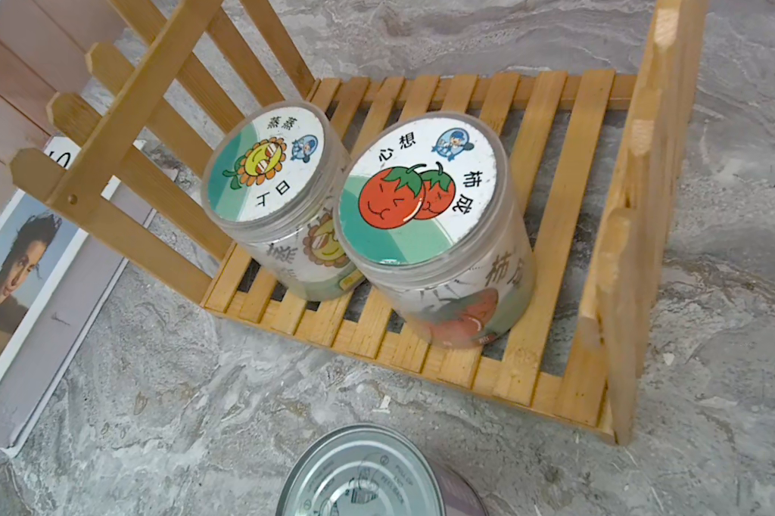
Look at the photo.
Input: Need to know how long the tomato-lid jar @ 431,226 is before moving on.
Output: From one end to the other, the tomato-lid jar @ 431,226 is roughly 11.0 cm.
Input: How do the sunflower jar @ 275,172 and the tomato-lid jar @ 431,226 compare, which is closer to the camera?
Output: Between the sunflower jar @ 275,172 and the tomato-lid jar @ 431,226, the one more in the foreground is the tomato-lid jar.
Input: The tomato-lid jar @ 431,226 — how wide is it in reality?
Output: A grasp on the tomato-lid jar @ 431,226 requires a jaw opening of about 7.6 cm.
